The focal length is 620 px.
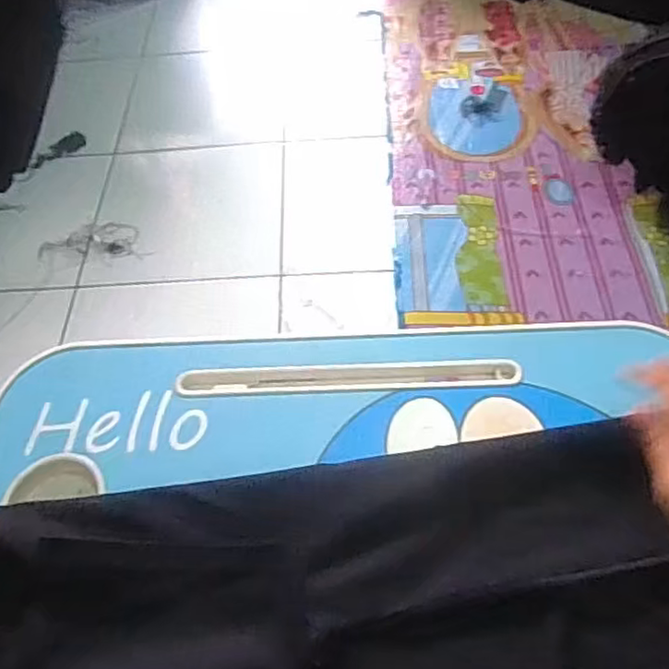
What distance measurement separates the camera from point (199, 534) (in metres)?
0.44

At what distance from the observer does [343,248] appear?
928mm

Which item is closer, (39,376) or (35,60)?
(39,376)

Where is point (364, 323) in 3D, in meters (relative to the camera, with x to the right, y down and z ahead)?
(0.038, -0.019, 0.843)

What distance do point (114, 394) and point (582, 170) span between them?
80.9cm

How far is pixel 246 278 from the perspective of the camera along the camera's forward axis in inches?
35.08

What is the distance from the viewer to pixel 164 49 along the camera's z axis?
4.272 feet

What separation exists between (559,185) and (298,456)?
0.70 m

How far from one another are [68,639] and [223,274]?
58.3cm

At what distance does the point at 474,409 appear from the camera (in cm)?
50.3

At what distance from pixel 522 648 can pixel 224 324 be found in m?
0.55

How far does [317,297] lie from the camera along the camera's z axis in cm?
87.4

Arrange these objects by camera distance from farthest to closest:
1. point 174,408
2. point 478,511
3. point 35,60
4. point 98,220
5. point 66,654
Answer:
point 35,60 → point 98,220 → point 174,408 → point 478,511 → point 66,654

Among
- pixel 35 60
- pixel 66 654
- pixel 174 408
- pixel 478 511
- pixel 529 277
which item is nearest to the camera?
pixel 66 654

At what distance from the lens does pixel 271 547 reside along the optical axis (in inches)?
17.15

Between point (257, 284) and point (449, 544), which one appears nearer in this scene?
point (449, 544)

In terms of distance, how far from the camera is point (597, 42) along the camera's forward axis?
1.19 meters

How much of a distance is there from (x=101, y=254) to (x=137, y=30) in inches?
25.80

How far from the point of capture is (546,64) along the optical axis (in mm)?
1152

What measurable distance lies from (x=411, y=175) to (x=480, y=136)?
16.0cm

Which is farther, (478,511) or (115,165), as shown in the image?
(115,165)

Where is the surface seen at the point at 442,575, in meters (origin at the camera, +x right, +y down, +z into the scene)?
(0.071, 0.159, 0.433)

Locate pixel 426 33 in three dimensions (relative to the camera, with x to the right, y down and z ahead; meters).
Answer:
(0.187, -0.619, 1.234)
